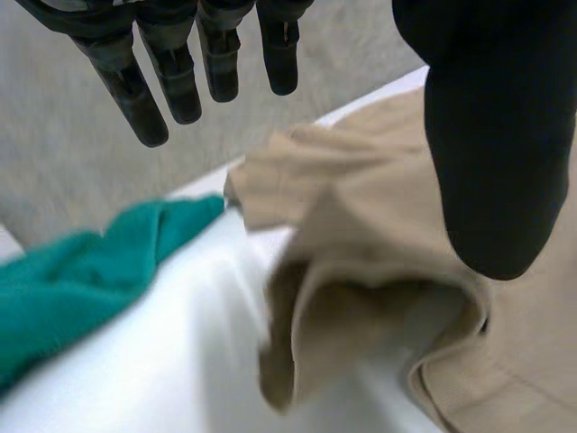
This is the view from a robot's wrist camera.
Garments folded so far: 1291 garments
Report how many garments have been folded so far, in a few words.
1291 garments

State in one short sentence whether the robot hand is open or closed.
The robot hand is open.

How distant is the green cloth near x=73, y=280 from the point at x=132, y=158? (Unit: mm) Answer in a sentence.
Measured point to point, the point at x=132, y=158 and the green cloth near x=73, y=280 are 335 mm apart.

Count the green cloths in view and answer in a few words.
One green cloth

How far off is the point at x=168, y=179 from the point at x=141, y=198? (Unit: mm) Answer in a sentence.
The 3D distance between the point at x=141, y=198 and the point at x=168, y=179 comes to 57 mm.

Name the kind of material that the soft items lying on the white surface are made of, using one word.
Fabric

